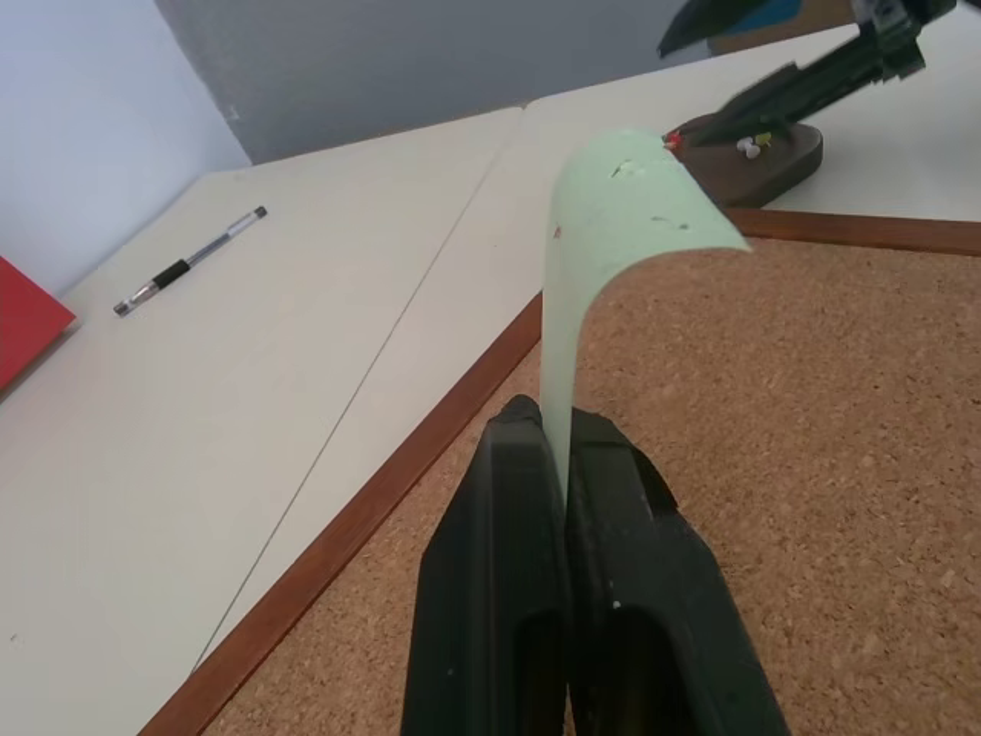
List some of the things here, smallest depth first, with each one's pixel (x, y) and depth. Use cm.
- brown cork board: [813, 410]; 18.5 cm
- push pin: [748, 146]; 29.1 cm
- dark brown tray: [724, 172]; 29.1 cm
- red folder: [31, 319]; 43.9 cm
- black pen: [180, 267]; 47.3 cm

